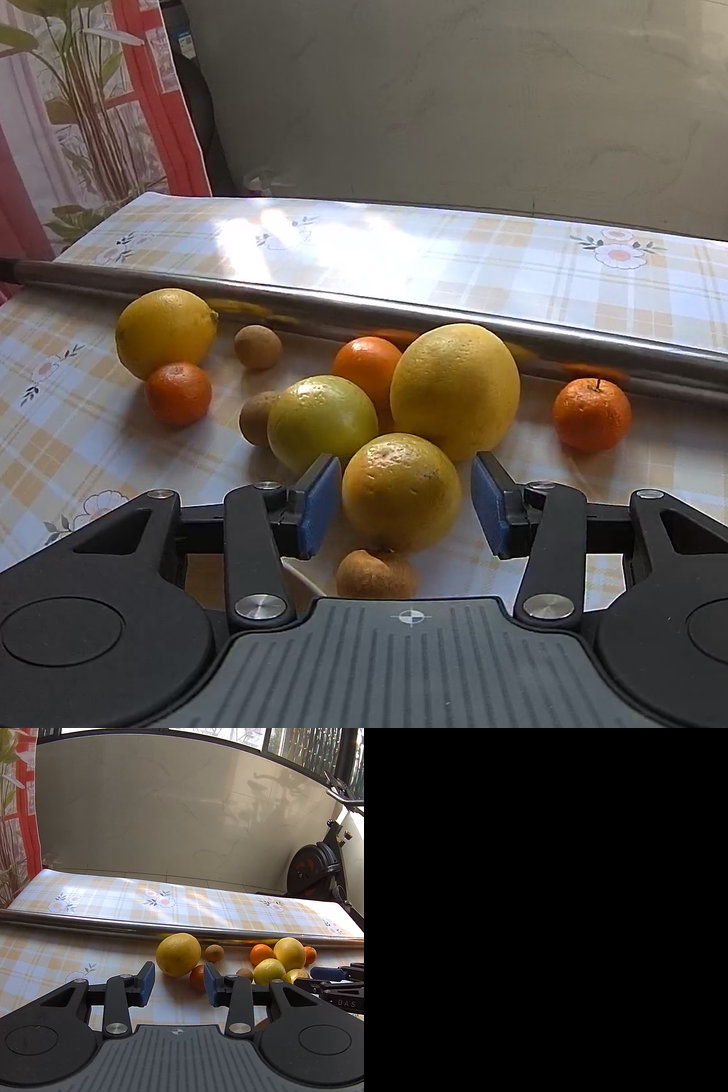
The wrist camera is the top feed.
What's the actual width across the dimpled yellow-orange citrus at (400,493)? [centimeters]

4.5

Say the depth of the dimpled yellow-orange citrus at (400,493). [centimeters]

16.9

